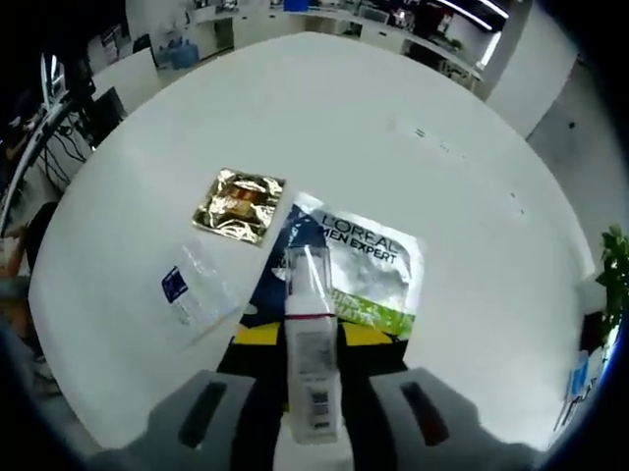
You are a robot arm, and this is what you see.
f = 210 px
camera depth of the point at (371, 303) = 13.5 cm
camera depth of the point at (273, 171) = 17.8 cm
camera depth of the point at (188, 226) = 14.9 cm
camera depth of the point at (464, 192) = 19.5 cm
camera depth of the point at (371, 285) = 14.1 cm
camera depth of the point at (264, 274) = 13.7 cm
